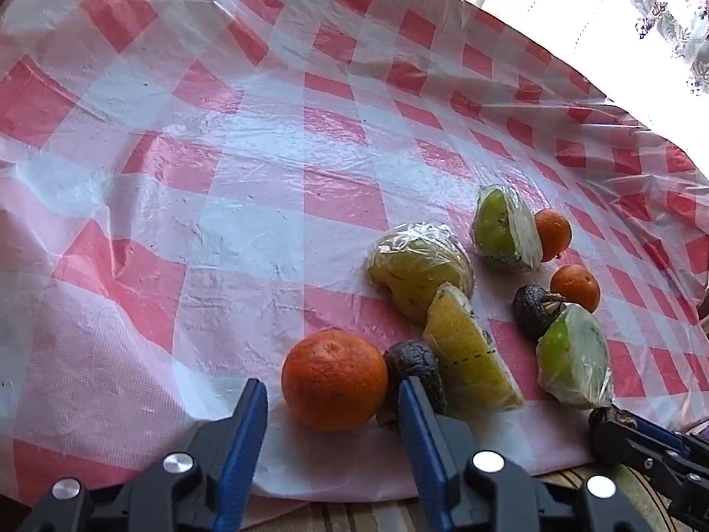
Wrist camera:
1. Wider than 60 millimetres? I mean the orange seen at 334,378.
Nope
